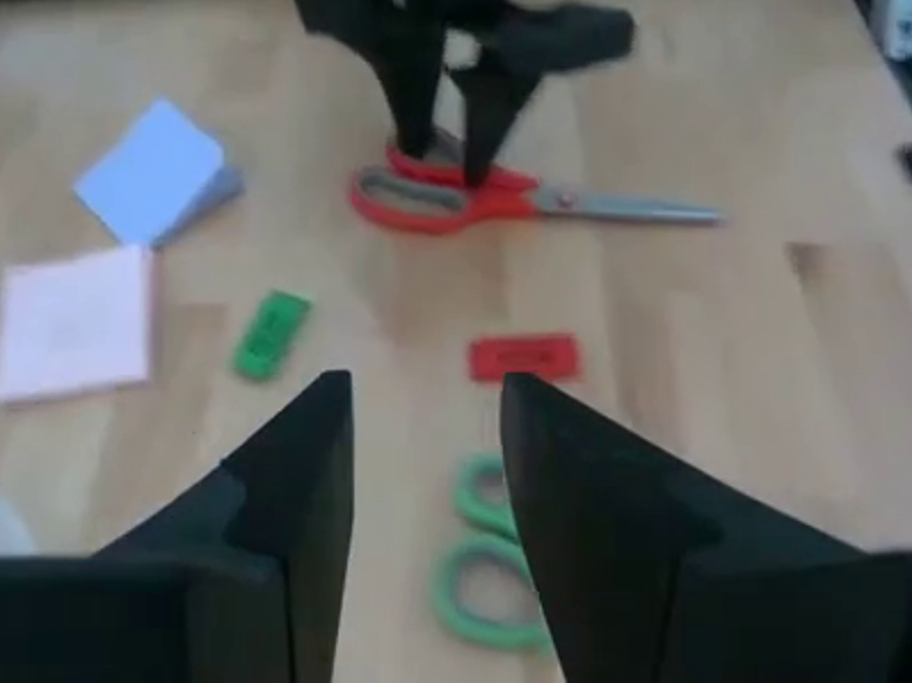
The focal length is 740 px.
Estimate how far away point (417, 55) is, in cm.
37.5
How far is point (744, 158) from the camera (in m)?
0.401
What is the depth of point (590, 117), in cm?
43.1
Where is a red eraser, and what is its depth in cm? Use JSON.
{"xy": [542, 355], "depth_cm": 33.8}
